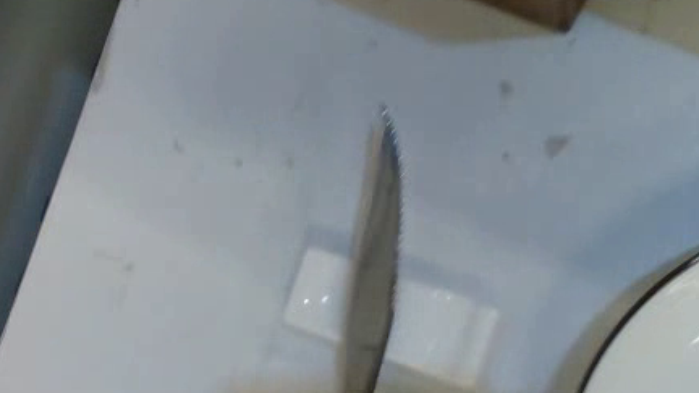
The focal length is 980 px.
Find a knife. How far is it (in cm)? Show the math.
Position in the image: (377, 230)
Edges: (340, 363), (379, 368)
Size in pixels = √((379 − 340)² + (368 − 363)²) = 39 px
Physical size ≈ 1.5 cm
Depth = focal length × physical size ÷ size in pixels = 980 × 1.5 ÷ 39 = 37.7 cm
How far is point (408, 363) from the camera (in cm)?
35.7
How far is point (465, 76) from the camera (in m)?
0.363
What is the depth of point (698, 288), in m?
0.310
